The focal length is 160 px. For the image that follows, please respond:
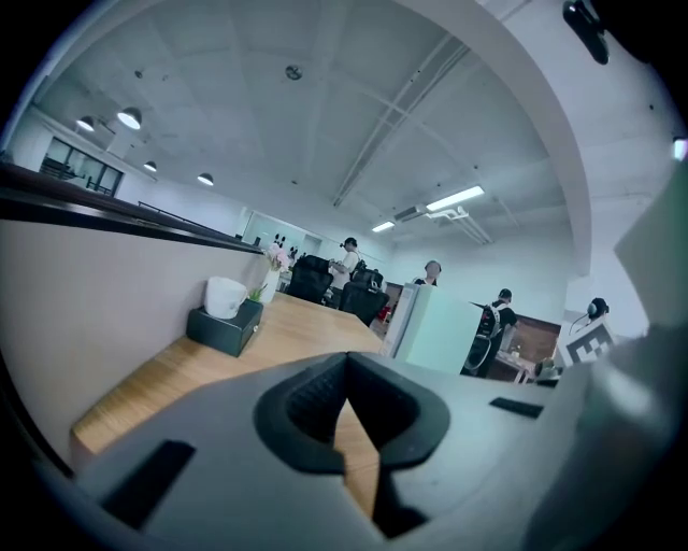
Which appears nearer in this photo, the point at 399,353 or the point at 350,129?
the point at 399,353

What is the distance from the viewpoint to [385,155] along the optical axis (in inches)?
101.35

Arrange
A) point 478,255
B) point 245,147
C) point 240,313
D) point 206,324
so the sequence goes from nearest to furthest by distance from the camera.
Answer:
point 206,324, point 240,313, point 478,255, point 245,147

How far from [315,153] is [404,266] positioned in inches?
168.47

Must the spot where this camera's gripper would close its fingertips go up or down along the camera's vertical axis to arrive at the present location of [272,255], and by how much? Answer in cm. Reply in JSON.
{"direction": "up", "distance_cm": 13.6}

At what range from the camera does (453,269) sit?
352.7cm

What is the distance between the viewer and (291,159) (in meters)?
3.870

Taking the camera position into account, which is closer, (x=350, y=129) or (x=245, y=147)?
(x=350, y=129)

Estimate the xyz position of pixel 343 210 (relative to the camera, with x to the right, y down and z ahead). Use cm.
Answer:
(-4.7, -217.3, 547.1)

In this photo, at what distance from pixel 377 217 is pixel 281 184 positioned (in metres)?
3.581

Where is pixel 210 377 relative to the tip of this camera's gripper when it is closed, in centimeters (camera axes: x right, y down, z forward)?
(-27.0, 15.1, 11.8)

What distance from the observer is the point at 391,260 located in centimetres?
583.1

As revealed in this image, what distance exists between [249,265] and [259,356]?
0.494 meters

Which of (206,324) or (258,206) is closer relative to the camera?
(206,324)

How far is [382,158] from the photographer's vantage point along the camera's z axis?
2.701 metres

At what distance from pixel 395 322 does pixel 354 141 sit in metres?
3.539

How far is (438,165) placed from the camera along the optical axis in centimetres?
233.6

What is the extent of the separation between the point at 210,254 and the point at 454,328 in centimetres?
64.5

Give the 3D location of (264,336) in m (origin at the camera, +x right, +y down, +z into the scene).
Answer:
(-0.264, 0.212, 0.485)

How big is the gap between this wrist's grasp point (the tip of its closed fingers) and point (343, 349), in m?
0.566

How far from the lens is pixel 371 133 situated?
2.359 meters

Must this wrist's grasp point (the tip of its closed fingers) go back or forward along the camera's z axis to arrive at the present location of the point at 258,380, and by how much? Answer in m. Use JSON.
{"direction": "back", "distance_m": 0.040}

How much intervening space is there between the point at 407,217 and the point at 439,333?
3.648 meters

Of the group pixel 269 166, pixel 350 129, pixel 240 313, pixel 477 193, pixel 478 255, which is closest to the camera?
pixel 240 313

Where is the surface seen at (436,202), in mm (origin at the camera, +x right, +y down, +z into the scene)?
(1677, -1266, 2590)

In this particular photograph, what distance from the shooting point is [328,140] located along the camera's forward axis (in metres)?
2.851

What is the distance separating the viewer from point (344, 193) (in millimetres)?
4570
